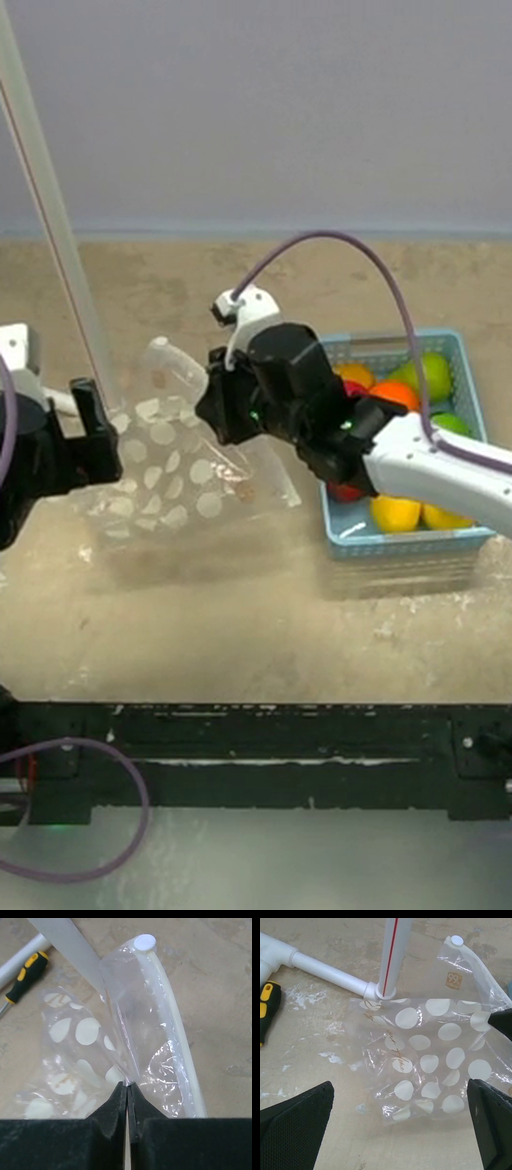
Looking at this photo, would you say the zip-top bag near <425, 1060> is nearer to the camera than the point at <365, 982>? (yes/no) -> Yes
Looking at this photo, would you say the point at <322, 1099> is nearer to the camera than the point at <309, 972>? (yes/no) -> Yes
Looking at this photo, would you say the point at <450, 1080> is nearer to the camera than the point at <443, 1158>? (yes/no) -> Yes
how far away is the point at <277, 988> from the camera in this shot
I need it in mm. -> 376mm
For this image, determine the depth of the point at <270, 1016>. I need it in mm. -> 372mm
